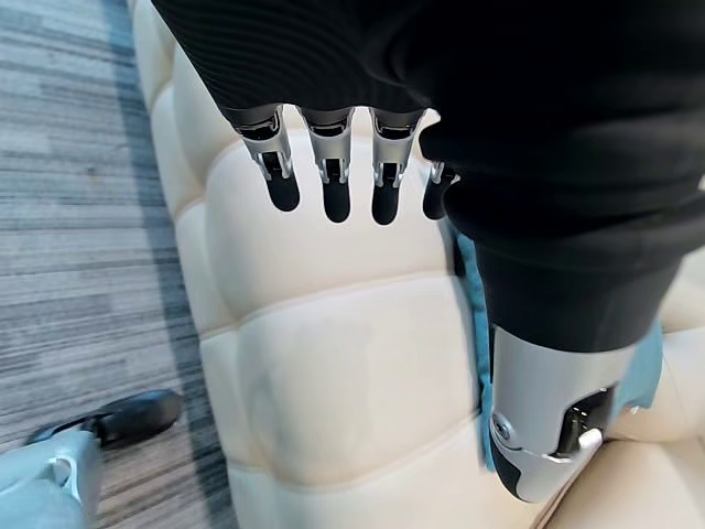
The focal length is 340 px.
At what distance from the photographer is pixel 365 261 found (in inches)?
13.87

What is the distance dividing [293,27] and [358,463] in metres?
0.34

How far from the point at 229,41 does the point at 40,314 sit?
637 millimetres

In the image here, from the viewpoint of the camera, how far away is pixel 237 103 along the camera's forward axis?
0.09m

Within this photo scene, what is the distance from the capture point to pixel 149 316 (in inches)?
23.16

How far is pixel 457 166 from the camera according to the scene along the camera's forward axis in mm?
62

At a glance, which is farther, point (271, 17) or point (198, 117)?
point (198, 117)

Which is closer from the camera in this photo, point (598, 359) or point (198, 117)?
point (598, 359)

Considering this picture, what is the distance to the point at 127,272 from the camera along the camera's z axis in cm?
58.5

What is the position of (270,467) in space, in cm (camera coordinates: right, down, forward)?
(-9.7, 20.0, 37.5)

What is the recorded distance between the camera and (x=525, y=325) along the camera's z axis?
6.4cm

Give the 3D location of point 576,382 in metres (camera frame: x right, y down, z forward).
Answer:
(0.041, 0.019, 0.065)

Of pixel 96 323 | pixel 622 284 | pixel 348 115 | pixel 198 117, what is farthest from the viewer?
pixel 96 323

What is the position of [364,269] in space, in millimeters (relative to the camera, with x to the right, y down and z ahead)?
(4, -15, 350)

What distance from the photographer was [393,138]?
143 millimetres

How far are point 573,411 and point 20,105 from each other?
0.83 metres

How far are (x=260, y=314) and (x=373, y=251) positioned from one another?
134 millimetres

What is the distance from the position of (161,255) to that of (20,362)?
24.7cm

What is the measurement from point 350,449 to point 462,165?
31.4cm

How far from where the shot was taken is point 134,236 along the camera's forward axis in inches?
23.78

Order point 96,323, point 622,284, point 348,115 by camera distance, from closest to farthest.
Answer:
point 622,284 → point 348,115 → point 96,323

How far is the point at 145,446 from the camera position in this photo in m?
0.55

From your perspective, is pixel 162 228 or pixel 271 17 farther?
pixel 162 228
